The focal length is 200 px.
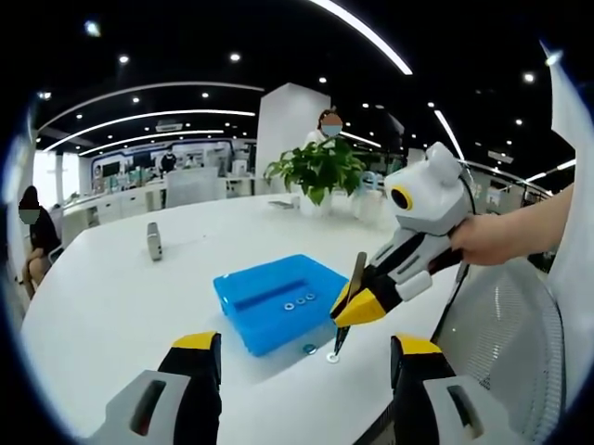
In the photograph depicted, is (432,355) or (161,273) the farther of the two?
(161,273)

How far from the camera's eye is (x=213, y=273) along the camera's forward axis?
0.366 m

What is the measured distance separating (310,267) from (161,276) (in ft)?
1.020

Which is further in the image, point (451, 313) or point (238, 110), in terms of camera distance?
point (238, 110)

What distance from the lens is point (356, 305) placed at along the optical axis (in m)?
0.168

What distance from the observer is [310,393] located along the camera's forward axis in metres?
0.162

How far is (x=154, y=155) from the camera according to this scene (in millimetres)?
3395

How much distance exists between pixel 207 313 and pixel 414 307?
0.349 metres

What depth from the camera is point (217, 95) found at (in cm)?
281.1

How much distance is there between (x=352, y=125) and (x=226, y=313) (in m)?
4.775

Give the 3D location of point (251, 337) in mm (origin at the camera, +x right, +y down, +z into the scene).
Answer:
(-60, 102, 183)

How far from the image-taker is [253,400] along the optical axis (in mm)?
146

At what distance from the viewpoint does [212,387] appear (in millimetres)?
61

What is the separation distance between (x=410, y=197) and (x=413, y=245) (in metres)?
0.056

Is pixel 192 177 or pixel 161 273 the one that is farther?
pixel 192 177

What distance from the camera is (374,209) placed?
2.197 feet

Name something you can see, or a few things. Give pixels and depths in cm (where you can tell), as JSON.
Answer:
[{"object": "loose washer", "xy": [331, 356], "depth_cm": 21.2}, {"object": "white table", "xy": [122, 297]}, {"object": "tweezers", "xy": [359, 273], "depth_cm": 19.1}]

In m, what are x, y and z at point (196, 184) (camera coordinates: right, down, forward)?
(-0.919, -0.467, 1.382)
